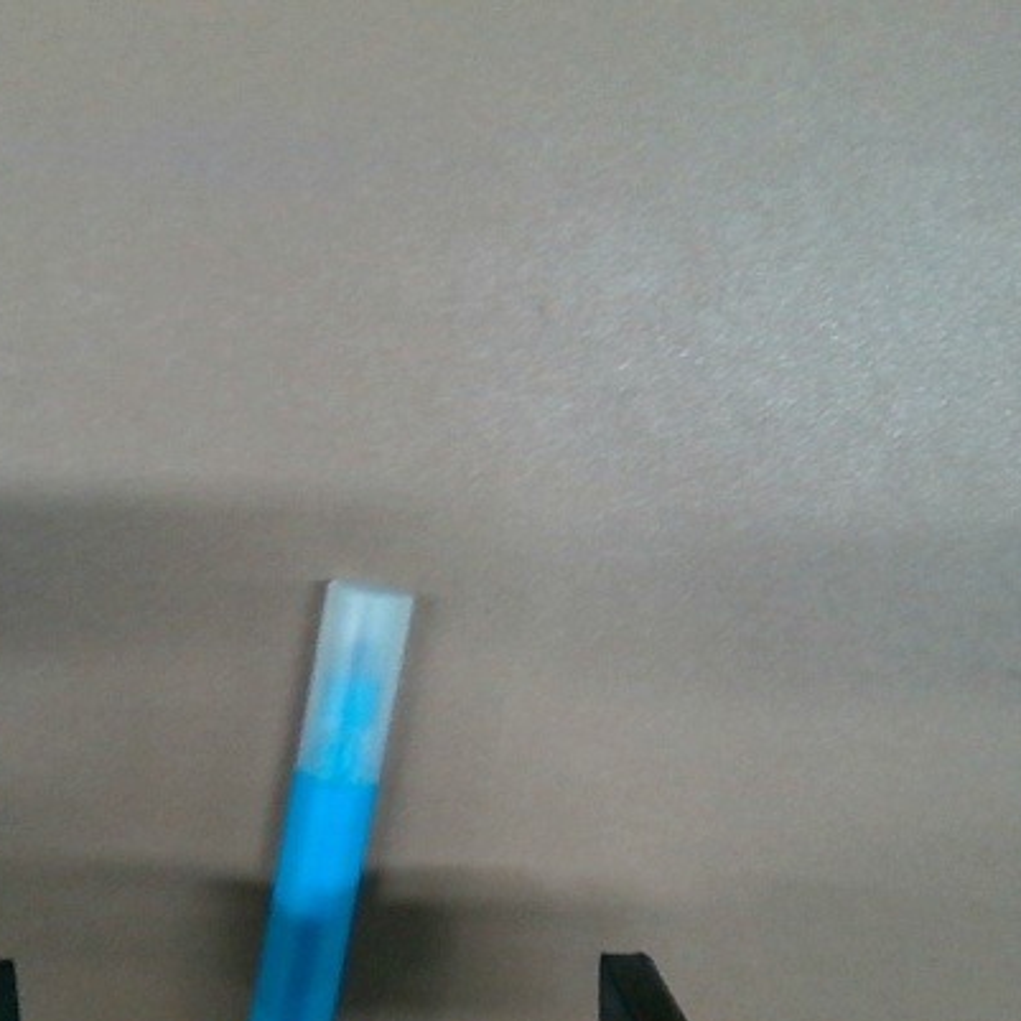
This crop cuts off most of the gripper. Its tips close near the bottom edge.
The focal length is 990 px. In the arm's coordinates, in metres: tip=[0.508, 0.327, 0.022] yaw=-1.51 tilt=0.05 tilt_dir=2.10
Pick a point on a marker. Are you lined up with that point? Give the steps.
Marker: at (319, 879)
Going straight down, the gripper lands at: (318, 931)
Gap right in the picture ≈ 0.000 m
Gap up in the picture ≈ 0.010 m
Picture right, in the arm's axes = (cos(yaw), sin(yaw)) = (cos(-1.51), sin(-1.51)) = (0.061, -0.998)
Picture up, in the arm's axes = (-sin(yaw), cos(yaw)) = (0.998, 0.061)
Move = gap right · picture right + gap up · picture up = 0.000 · (0.061, -0.998) + 0.010 · (0.998, 0.061) = (0.010, 0.001) m
Target = tip + move = (0.508, 0.327) + (0.010, 0.001) = (0.518, 0.328) m
Length of the move = √(0.010² + 0.001²) = 0.010 m
Lined up (within 0.02 m)? 0.010 < 0.02, so yes
